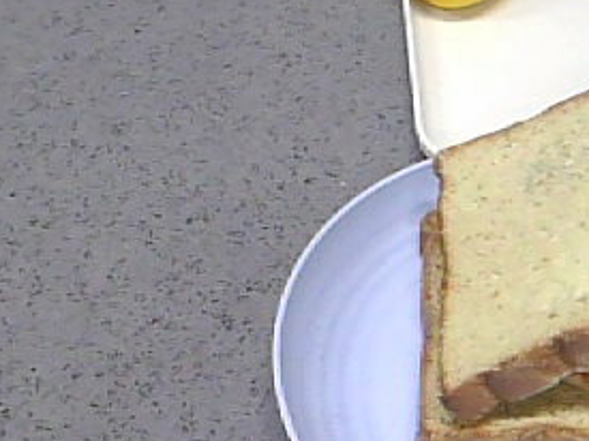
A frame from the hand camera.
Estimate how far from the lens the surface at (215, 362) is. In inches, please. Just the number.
15.9

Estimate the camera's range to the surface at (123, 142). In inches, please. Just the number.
19.9

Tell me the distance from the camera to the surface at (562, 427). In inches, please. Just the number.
13.5

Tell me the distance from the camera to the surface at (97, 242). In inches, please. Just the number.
17.9

